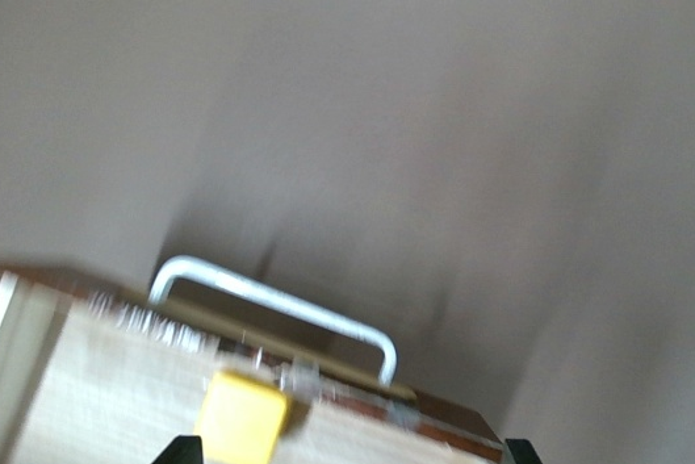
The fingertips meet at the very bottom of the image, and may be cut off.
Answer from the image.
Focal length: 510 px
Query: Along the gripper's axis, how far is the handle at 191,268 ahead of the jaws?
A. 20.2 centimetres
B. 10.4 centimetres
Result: A
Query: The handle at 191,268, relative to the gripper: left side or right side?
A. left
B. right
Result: A
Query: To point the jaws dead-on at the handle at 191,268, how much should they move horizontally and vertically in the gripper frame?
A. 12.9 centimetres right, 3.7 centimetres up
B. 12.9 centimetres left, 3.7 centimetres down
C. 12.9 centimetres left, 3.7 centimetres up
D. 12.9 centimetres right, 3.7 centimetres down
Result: C
